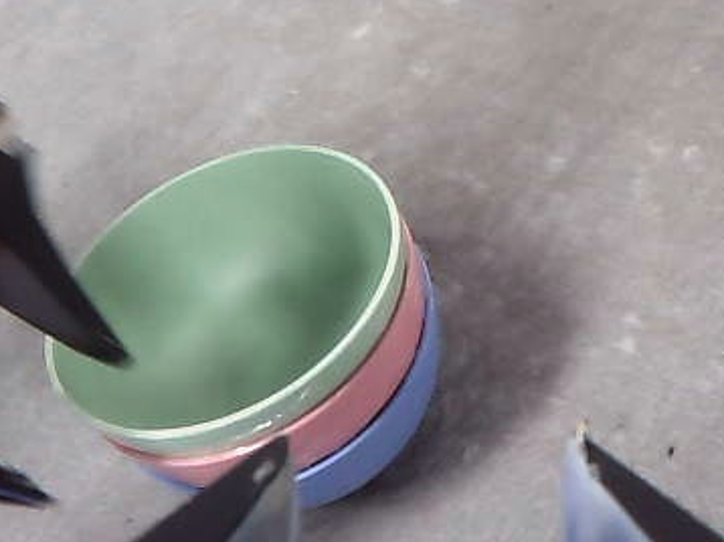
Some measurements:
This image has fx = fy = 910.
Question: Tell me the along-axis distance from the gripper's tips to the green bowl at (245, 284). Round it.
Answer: Around 12in forward.

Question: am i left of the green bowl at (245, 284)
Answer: no

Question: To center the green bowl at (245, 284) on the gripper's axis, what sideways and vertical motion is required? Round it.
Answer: It's 3in left and 3in down in the gripper's frame.

